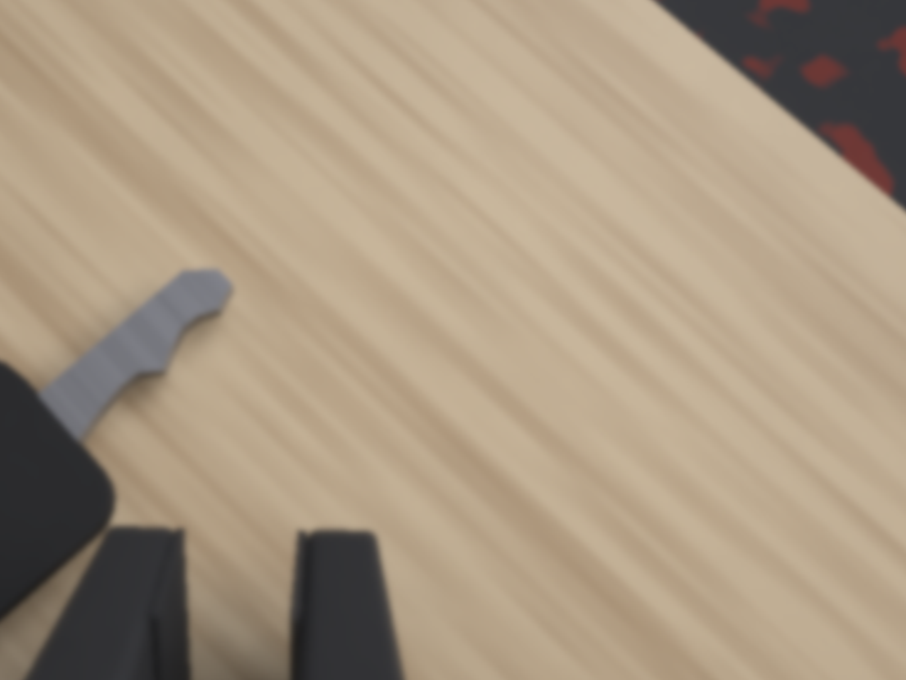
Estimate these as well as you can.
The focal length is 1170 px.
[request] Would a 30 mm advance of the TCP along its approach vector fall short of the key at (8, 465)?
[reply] no
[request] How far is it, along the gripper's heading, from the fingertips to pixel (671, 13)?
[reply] 46 mm
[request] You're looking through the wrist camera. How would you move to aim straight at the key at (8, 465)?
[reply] left by 26 mm, up by 11 mm
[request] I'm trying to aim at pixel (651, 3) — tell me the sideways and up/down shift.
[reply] right by 46 mm, up by 57 mm
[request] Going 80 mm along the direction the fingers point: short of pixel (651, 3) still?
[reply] no
